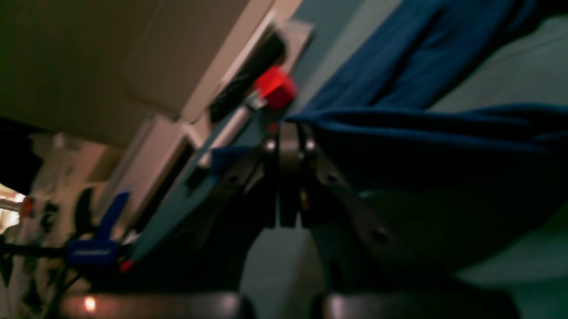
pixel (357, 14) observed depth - 9.7 inches
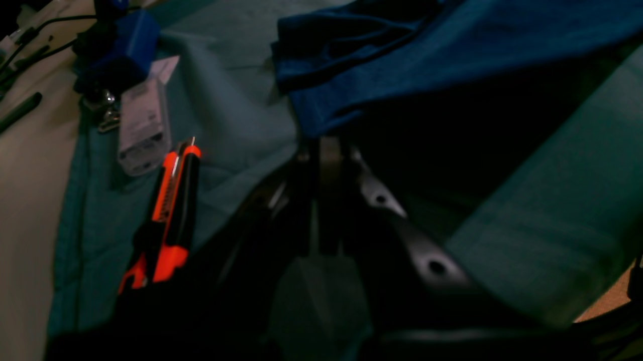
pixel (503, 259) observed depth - 5.5 inches
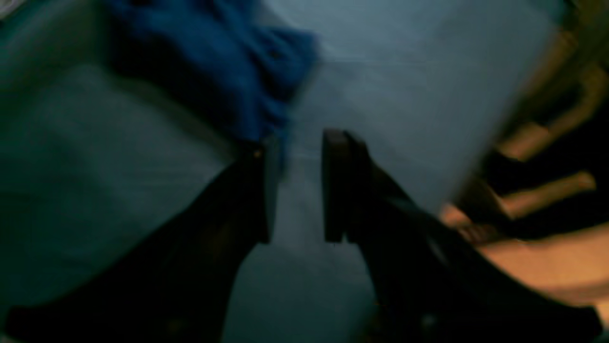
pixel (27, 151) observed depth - 9.8 inches
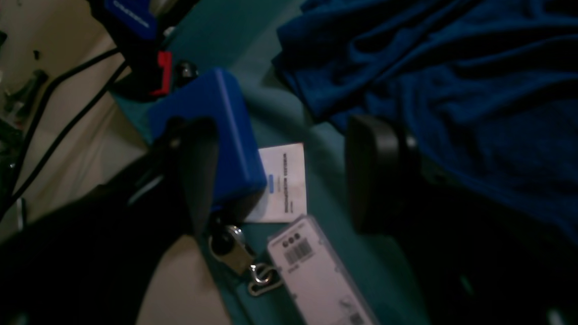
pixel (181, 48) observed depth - 13.8 inches
